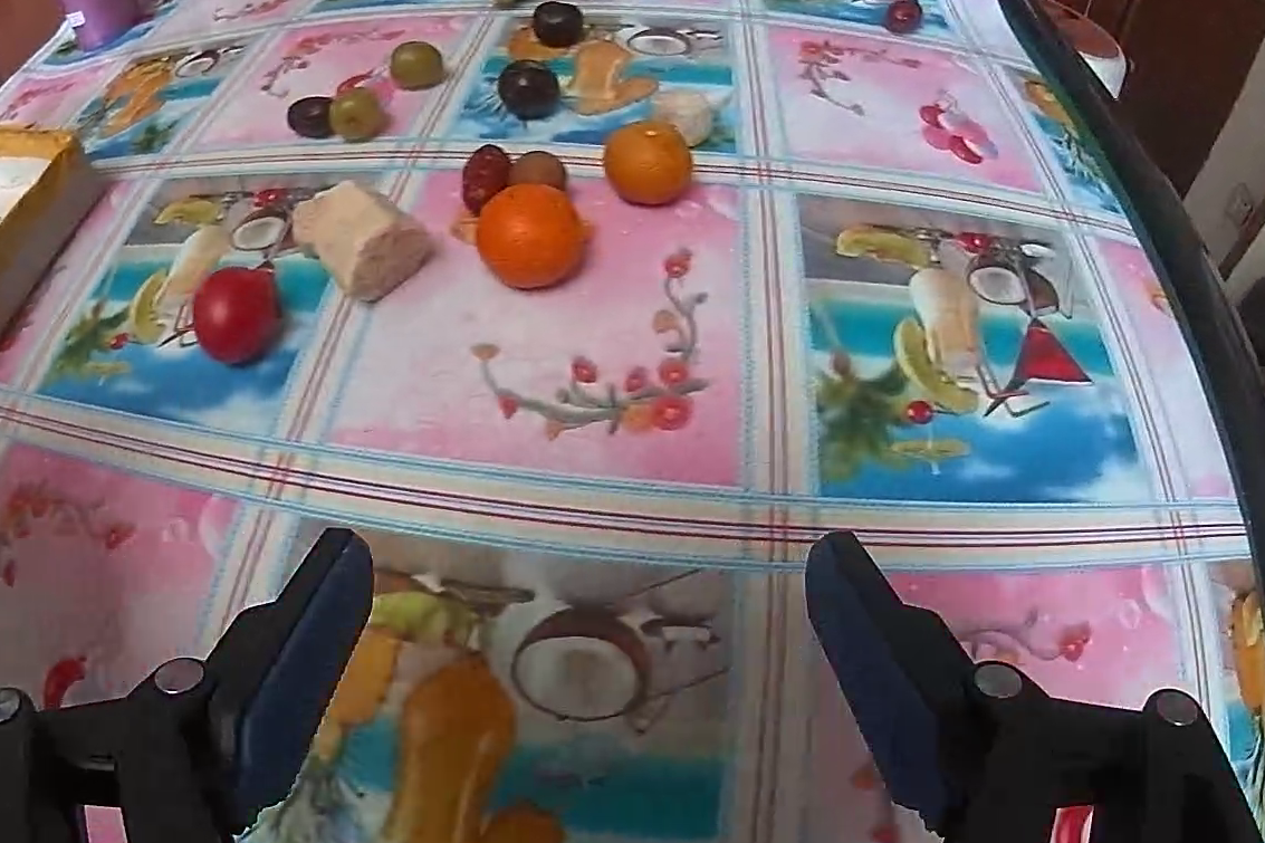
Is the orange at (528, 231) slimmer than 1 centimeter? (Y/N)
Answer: N.
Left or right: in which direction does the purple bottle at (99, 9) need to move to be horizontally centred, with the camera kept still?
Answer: Right.
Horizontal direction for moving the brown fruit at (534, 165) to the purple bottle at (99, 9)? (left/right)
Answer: Left.
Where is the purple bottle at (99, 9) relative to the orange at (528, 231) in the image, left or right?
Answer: Left.
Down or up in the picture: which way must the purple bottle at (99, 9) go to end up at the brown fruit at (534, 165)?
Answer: Down.
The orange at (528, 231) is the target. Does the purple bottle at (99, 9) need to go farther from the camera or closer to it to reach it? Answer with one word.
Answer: Closer.
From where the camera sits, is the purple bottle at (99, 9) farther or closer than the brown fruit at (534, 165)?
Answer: Farther.
